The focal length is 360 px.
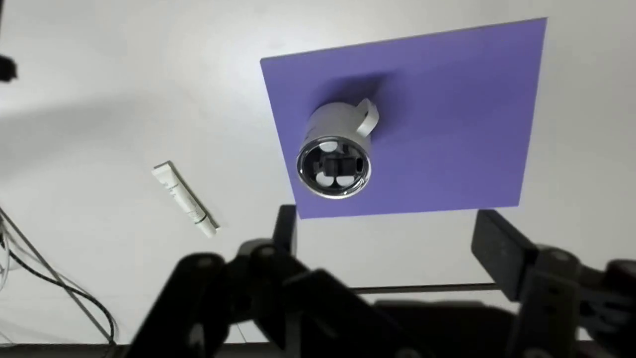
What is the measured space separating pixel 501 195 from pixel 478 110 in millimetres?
142

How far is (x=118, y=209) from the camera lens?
2.031 feet

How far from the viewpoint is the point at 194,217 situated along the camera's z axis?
586 millimetres

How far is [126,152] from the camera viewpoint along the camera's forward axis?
0.55 meters

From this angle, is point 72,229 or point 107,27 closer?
point 107,27

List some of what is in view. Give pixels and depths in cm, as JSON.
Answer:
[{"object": "lid", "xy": [334, 167], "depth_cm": 41.2}]

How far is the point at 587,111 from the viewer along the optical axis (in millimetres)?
448

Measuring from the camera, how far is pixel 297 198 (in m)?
0.56

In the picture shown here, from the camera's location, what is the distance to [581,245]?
1.869ft

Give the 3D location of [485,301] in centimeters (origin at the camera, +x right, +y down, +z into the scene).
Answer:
(30.0, 21.9, 66.3)

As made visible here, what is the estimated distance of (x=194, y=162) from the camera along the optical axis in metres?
0.55

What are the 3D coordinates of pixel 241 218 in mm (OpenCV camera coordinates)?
(-130, 61, 602)

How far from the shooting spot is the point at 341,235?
0.60 meters

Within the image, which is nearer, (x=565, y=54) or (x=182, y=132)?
(x=565, y=54)

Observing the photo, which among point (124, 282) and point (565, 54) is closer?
point (565, 54)

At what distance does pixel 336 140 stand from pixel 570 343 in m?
0.33

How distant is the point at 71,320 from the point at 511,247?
3.252ft

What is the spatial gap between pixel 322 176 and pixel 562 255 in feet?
1.06
